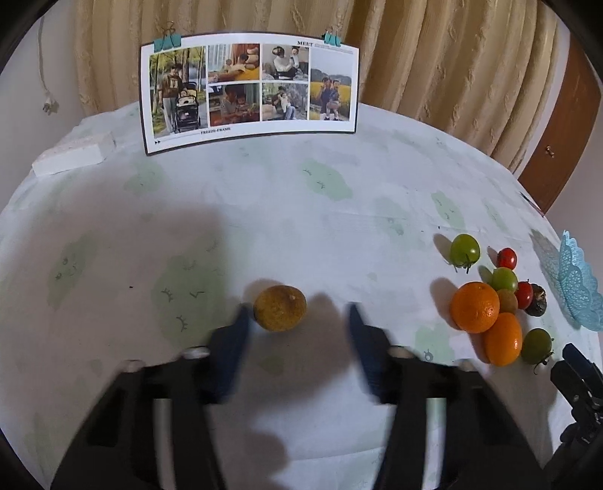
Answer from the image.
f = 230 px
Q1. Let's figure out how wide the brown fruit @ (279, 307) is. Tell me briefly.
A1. Just about 0.027 m.

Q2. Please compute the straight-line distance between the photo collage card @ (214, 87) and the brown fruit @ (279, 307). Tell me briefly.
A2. ~0.252 m

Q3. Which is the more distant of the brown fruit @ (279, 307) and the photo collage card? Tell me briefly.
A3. My answer is the photo collage card.

